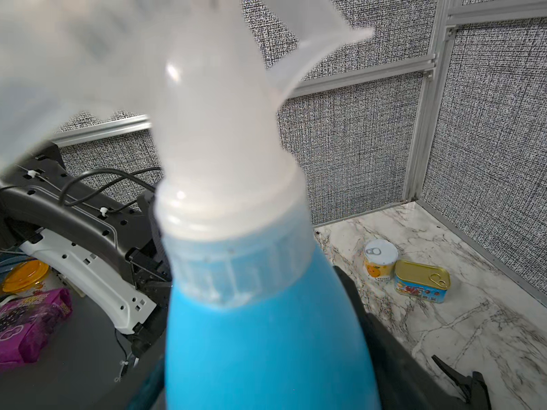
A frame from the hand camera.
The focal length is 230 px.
Please estimate how far the spot at x=479, y=238 lies from the spot at x=502, y=392.
(a) 0.64 m
(b) 0.35 m
-> b
I need to know which of the spot at x=479, y=238 and the spot at x=544, y=79 is farther from the camera.
(a) the spot at x=544, y=79
(b) the spot at x=479, y=238
-> b
Tell me which of the spot at x=394, y=36 and the spot at x=385, y=374 is more distant from the lens.
(a) the spot at x=394, y=36
(b) the spot at x=385, y=374
-> a
What's the camera depth reading for the spot at x=527, y=371?
(a) 0.38 m
(b) 0.80 m
-> a
Distance of the spot at x=448, y=108 relative to the spot at x=527, y=371?
(a) 0.08 m
(b) 0.29 m
(c) 0.15 m
(d) 0.56 m
-> d
Tell me how far into the scene the spot at x=502, y=392 sits, measured from the camera.
(a) 0.17 m
(b) 0.36 m
-> b
